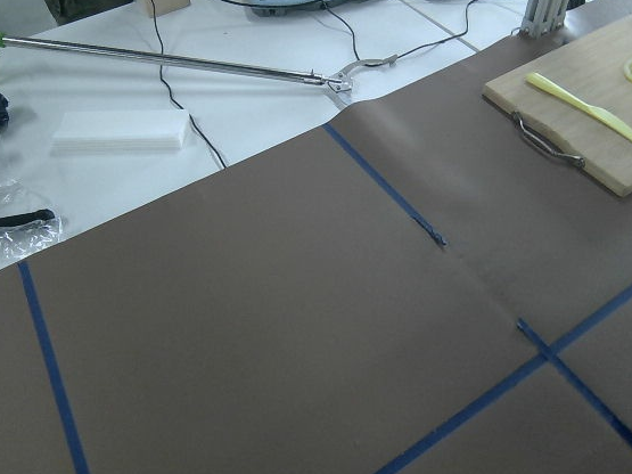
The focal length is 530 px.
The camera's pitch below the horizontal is 52°.
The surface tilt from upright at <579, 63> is 89°.
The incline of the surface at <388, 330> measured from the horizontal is 0°.
